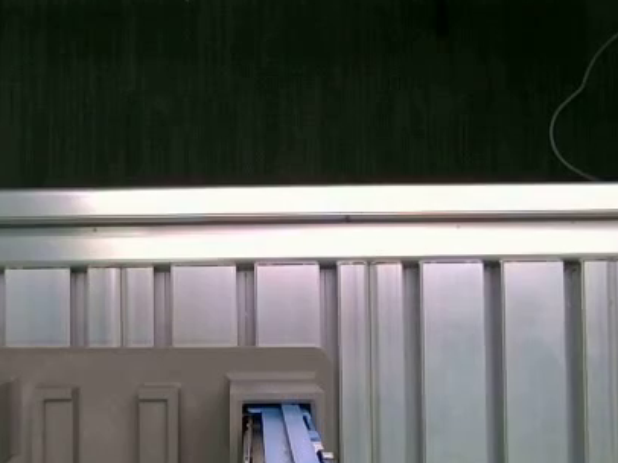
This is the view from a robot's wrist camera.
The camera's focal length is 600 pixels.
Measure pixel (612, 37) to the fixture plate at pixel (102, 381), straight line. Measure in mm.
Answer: Around 1241 millimetres
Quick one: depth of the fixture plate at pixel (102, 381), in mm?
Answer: Around 264 millimetres
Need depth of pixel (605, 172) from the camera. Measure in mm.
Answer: Around 1181 millimetres
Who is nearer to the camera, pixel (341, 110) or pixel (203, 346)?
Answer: Pixel (203, 346)
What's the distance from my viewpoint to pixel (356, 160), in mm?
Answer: Around 1123 millimetres
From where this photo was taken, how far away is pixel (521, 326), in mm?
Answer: Around 299 millimetres
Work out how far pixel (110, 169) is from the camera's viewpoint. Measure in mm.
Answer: Around 1067 millimetres
